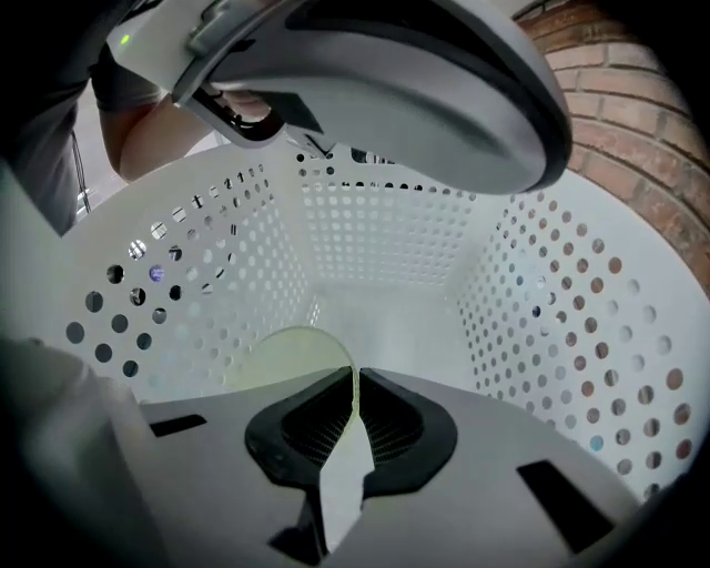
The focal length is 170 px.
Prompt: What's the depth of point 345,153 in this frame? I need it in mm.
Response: It's 136 millimetres away.

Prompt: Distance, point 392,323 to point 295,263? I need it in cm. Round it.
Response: About 17 centimetres.

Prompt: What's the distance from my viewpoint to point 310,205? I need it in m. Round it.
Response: Point 310,205 sits about 0.18 metres away.

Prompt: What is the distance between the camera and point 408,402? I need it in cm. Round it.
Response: 6 centimetres.

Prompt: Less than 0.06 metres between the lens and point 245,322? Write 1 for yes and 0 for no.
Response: 0

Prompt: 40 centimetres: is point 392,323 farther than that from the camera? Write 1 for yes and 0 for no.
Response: 0

